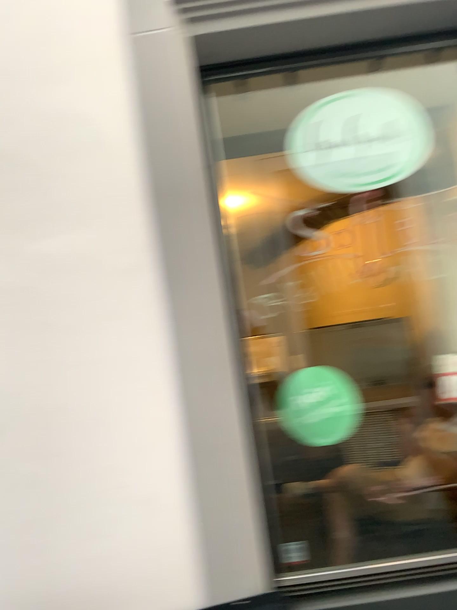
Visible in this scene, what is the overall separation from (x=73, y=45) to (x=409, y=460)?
283cm

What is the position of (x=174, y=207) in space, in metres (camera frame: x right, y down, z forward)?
(-0.16, -0.27, 1.51)

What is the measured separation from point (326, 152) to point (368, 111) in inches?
8.5

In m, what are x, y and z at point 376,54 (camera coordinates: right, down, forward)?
(0.53, -0.86, 1.80)

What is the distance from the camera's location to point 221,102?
2287 mm

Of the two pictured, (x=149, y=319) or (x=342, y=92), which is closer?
(x=149, y=319)

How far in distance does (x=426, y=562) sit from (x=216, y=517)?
0.77 meters

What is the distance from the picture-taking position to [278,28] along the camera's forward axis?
1623 mm

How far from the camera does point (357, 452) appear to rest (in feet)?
12.0

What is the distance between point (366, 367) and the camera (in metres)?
3.67

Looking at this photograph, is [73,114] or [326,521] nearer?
[73,114]

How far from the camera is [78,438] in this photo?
1.49 m

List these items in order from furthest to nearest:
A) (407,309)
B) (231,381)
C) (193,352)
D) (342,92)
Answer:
(407,309) → (342,92) → (231,381) → (193,352)

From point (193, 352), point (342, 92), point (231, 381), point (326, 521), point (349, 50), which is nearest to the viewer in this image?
point (193, 352)

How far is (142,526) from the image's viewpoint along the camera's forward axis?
1.47 m

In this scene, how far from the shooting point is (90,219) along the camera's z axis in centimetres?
153

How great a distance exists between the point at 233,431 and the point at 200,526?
0.28 m

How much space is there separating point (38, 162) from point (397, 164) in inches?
48.6

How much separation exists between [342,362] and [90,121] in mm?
2727

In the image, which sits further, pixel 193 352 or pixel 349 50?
pixel 349 50

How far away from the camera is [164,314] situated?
1500 millimetres

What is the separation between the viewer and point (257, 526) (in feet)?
5.45

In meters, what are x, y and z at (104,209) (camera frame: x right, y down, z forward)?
(-0.37, -0.27, 1.53)
